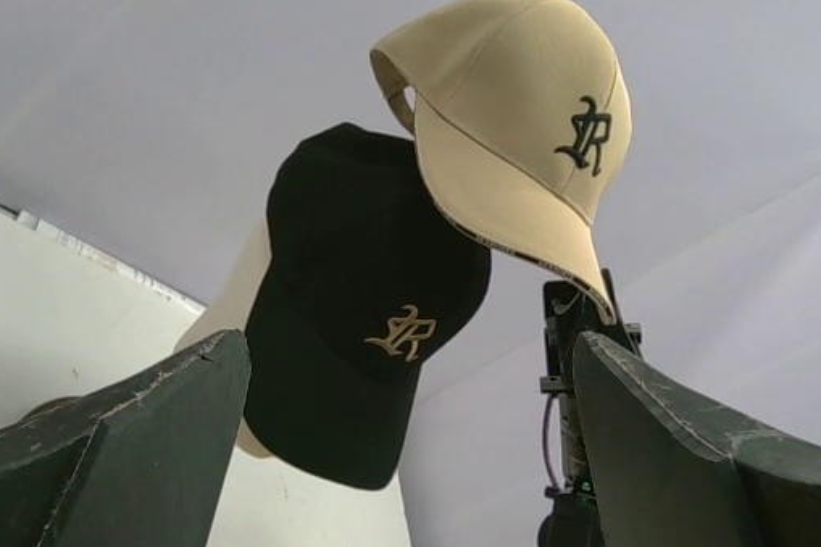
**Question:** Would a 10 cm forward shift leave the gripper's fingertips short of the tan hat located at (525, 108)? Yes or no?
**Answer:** yes

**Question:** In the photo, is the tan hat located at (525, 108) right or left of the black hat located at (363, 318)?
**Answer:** right

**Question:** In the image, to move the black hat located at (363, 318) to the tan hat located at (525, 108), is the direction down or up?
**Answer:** up

